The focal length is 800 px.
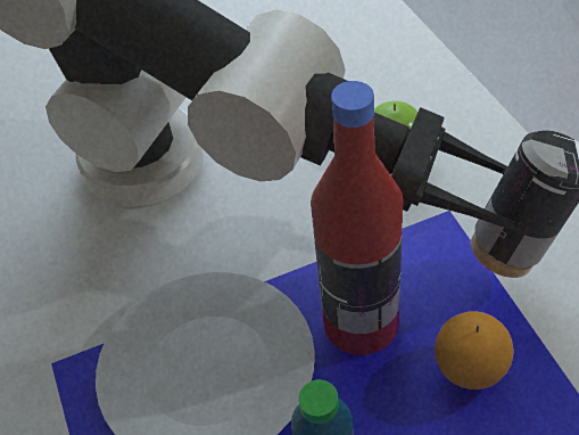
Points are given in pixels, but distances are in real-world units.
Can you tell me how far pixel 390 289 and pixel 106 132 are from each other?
34.4 cm

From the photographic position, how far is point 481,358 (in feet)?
2.273

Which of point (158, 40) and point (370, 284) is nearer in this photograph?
point (370, 284)

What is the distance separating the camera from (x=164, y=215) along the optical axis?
91.1 cm

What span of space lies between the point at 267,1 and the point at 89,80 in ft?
1.324

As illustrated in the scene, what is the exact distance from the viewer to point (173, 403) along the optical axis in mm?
756

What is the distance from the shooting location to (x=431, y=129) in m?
0.750

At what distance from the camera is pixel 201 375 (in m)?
0.772

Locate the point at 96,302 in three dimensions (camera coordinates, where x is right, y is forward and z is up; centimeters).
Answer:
(-20.1, 84.4, -8.8)

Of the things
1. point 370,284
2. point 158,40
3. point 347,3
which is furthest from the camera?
point 347,3

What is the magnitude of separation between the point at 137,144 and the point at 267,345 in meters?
0.247

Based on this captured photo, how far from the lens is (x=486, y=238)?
74.8cm

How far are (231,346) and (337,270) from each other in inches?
6.78

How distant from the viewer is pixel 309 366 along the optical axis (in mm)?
751

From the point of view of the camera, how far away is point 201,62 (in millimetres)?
727

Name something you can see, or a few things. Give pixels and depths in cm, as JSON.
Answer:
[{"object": "plate", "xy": [204, 369], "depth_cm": 77.6}, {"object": "jar", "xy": [534, 202], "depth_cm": 69.5}]

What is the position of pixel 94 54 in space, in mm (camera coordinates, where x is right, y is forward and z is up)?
(-189, 802, 159)

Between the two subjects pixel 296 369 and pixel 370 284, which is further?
pixel 296 369
